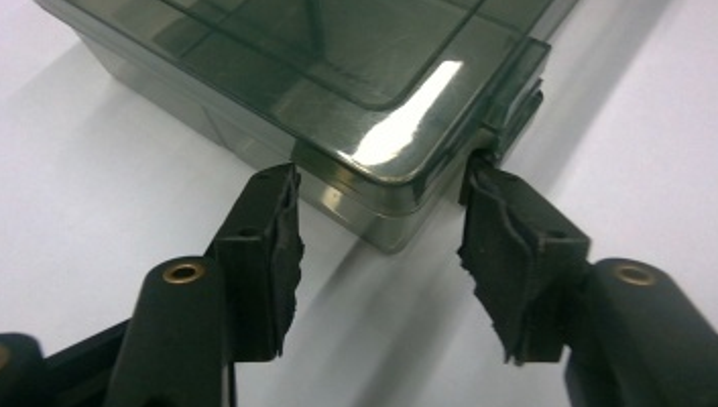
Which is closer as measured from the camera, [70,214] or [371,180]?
[371,180]

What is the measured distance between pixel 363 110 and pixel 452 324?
2.36 inches

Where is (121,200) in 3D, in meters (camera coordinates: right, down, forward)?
(-0.075, -0.001, 0.137)

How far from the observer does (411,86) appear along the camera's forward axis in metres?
0.09

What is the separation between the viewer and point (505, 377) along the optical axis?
0.350 feet

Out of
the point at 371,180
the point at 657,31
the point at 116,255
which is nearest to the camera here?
the point at 371,180

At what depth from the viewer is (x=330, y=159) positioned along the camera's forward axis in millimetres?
86

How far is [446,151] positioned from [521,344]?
0.04 m

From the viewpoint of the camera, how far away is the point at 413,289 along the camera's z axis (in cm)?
11.8

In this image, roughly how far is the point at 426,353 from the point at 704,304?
73 mm

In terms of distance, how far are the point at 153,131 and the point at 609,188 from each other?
5.72 inches

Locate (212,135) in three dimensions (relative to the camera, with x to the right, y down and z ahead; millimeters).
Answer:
(-46, -21, 137)

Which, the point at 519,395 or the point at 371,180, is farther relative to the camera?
the point at 519,395

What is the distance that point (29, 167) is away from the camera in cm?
14.5

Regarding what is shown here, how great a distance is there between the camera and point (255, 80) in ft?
0.31

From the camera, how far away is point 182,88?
0.362 ft

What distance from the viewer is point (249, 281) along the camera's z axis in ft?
0.23

